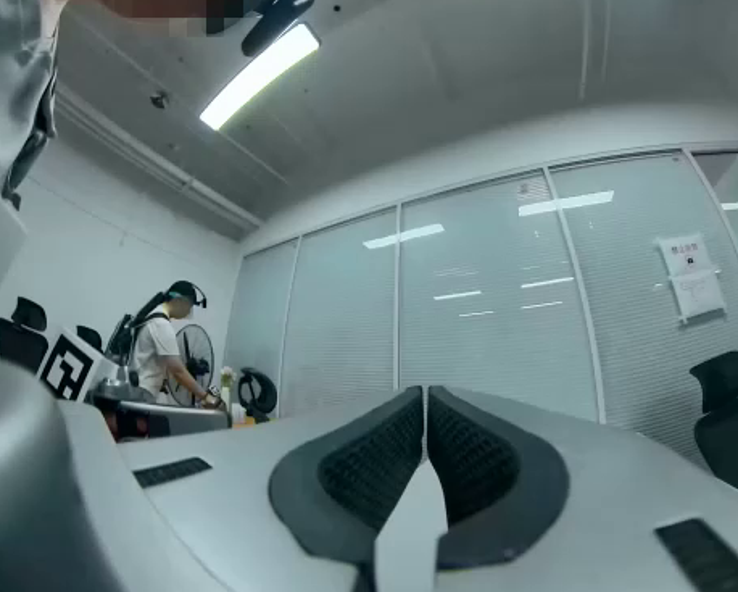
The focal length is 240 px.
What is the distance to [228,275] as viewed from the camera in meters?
3.263

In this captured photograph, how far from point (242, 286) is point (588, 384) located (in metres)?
3.621

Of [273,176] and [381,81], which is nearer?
[381,81]

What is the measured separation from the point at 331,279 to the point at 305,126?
2.075 m

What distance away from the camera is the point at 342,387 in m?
1.849

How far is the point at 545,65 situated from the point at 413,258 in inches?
95.71

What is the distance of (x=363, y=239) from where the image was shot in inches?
83.25

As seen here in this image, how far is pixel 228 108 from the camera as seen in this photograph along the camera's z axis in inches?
65.02

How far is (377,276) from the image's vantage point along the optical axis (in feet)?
6.286

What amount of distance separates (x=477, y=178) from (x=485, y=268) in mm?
755

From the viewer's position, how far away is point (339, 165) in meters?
2.696

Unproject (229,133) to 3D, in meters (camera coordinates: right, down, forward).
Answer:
(-2.001, -2.097, 2.764)

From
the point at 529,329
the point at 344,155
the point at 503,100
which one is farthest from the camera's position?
the point at 344,155

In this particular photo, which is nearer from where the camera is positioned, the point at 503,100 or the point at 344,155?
the point at 503,100

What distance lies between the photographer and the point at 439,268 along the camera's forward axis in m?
1.625

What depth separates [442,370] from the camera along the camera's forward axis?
143.7 cm

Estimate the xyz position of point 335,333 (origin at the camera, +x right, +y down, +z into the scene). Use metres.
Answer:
(-0.270, 0.301, 2.015)
